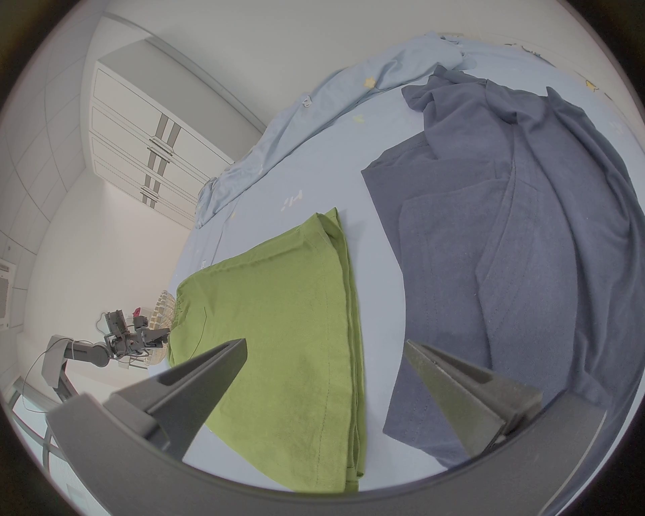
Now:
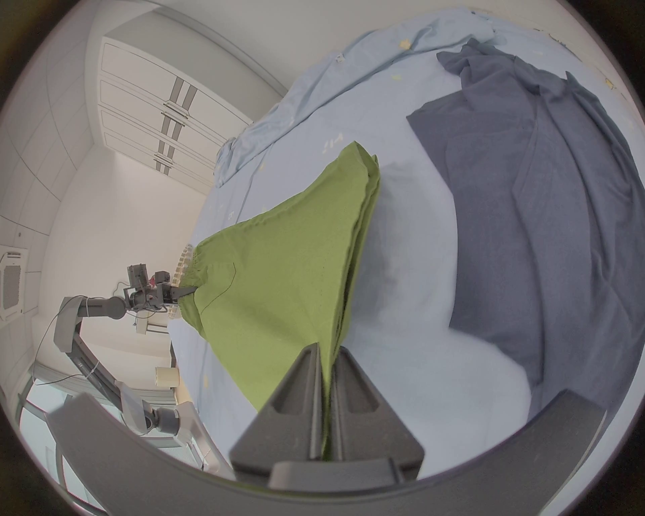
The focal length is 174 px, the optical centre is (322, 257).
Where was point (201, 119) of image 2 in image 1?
[185, 157]
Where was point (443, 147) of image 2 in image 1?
[397, 210]
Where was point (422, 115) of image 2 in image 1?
[378, 168]
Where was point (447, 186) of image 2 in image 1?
[398, 263]
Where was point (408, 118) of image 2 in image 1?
[363, 173]
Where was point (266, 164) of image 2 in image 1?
[237, 213]
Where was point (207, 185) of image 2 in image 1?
[192, 221]
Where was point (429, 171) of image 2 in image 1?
[379, 242]
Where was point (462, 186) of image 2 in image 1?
[414, 265]
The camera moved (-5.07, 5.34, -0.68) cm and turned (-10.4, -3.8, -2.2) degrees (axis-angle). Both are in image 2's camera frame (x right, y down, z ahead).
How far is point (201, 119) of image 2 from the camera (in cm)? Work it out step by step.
Same point in image 1: (185, 157)
Lens distortion: too large to triangulate
Depth by eye ~ 92.3 cm
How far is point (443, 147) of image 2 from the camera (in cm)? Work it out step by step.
Same point in image 1: (397, 210)
Lens distortion: too large to triangulate
Depth by eye ~ 15.0 cm
